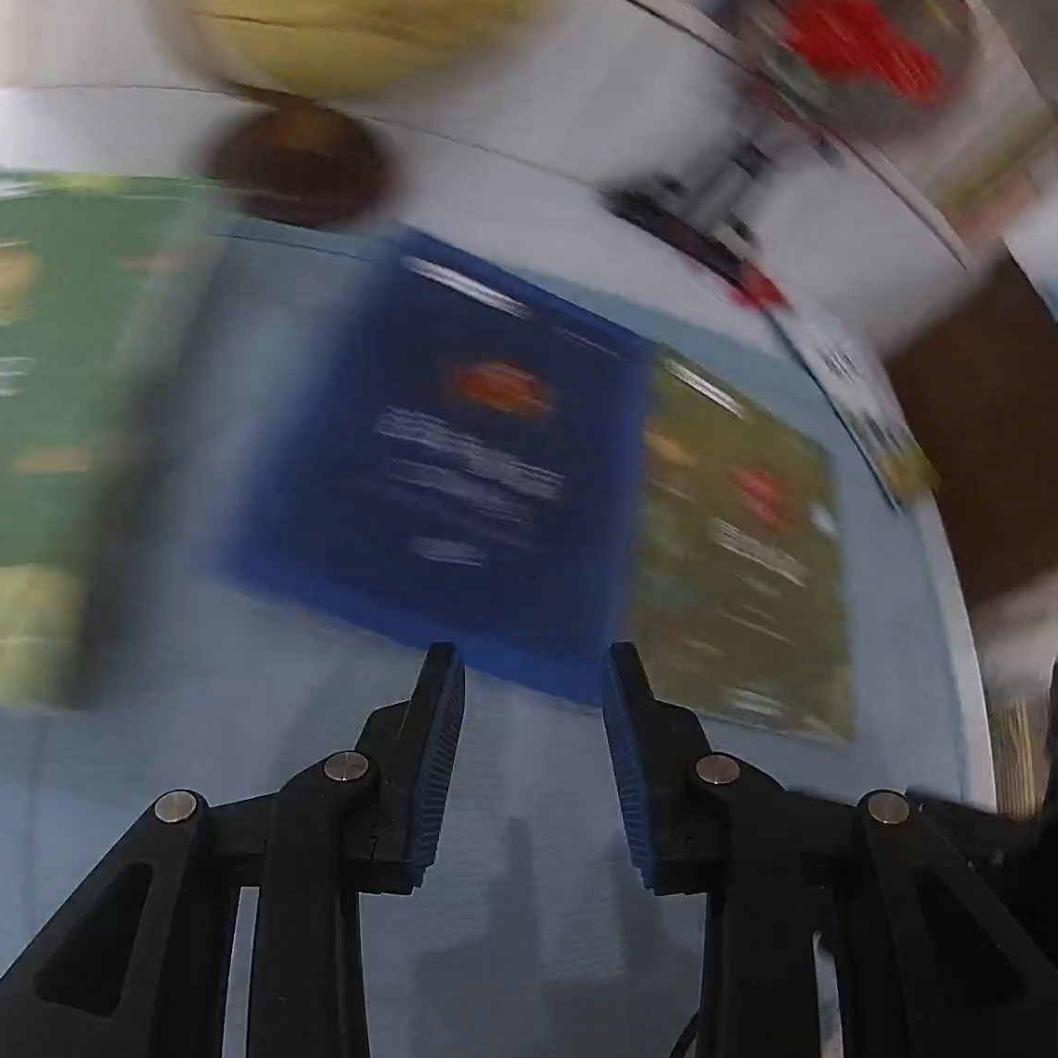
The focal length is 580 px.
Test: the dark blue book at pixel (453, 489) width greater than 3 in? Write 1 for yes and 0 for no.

1

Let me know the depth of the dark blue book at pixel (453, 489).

24.0 cm.

